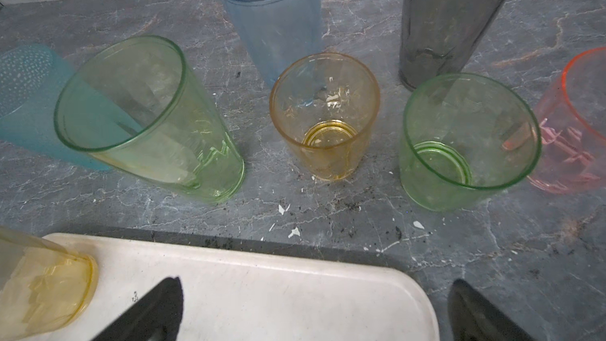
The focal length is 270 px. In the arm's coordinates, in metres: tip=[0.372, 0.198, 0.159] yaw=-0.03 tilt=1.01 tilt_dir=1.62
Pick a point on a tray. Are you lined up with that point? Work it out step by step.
Tray: pixel (281, 315)
Going straight down, the gripper lands at: (340, 301)
Gap right in the picture ~ -0.048 m
Gap up in the picture ~ -0.009 m
Picture right, in the arm's axes = (cos(yaw), sin(yaw)) = (cos(-0.03), sin(-0.03)) = (1.000, -0.030)
Picture up, in the arm's axes = (-sin(yaw), cos(yaw)) = (0.030, 1.000)
Move = gap right * picture right + gap up * picture up = -0.048 * (1.000, -0.030) + (-0.009) * (0.030, 1.000) = (-0.048, -0.008) m
Goal = tip + move = (0.372, 0.198) + (-0.048, -0.008) = (0.324, 0.190) m
Distance to move = sqrt((-0.048)**2 + (-0.008)**2) = 0.049 m
Lined up (within 0.02 m)? 0.049 >= 0.02, so no
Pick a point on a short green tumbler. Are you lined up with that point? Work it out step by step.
Short green tumbler: pixel (469, 171)
Going straight down, the gripper lands at: (340, 301)
Gap right in the picture ~ 0.124 m
Gap up in the picture ~ 0.099 m
Picture right, in the arm's axes = (cos(yaw), sin(yaw)) = (cos(-0.03), sin(-0.03)) = (1.000, -0.030)
Picture up, in the arm's axes = (-sin(yaw), cos(yaw)) = (0.030, 1.000)
Move = gap right * picture right + gap up * picture up = 0.124 * (1.000, -0.030) + 0.099 * (0.030, 1.000) = (0.127, 0.095) m
Goal = tip + move = (0.372, 0.198) + (0.127, 0.095) = (0.499, 0.293) m
Distance to move = sqrt(0.127**2 + 0.095**2) = 0.159 m
Lined up (within 0.02 m)? 0.159 >= 0.02, so no
